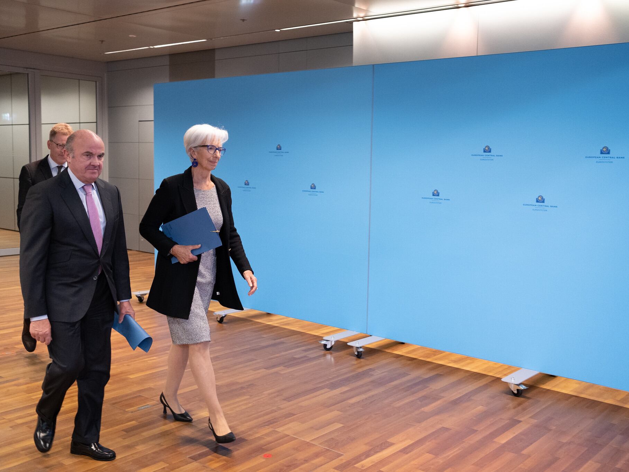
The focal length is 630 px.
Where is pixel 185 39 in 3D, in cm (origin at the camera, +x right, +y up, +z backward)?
(-191, 292, -937)

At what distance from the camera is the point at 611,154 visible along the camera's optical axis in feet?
14.0

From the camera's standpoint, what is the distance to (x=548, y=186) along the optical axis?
4.58 m

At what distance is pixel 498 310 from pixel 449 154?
1.30 metres

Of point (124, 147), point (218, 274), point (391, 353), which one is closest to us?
point (218, 274)

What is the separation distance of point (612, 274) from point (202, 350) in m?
2.82

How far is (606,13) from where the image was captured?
5617mm

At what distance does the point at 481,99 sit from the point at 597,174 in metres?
1.06

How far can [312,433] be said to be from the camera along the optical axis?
3.84 m

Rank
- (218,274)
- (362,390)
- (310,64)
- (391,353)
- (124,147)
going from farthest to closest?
(124,147)
(310,64)
(391,353)
(362,390)
(218,274)

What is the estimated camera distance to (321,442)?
3.71 m

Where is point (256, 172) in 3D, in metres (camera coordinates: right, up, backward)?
(-0.60, 0.66, -6.48)

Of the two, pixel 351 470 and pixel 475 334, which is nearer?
pixel 351 470

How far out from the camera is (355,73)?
562cm

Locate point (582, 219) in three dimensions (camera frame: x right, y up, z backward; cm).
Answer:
(190, 12, -443)

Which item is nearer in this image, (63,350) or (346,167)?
(63,350)

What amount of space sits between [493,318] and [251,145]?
3.03m

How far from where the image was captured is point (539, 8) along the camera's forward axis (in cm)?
600

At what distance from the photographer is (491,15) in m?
6.31

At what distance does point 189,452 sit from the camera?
3.55 m

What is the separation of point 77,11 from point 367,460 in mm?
6543

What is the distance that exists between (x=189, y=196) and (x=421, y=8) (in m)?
4.12

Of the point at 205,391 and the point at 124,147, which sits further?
the point at 124,147
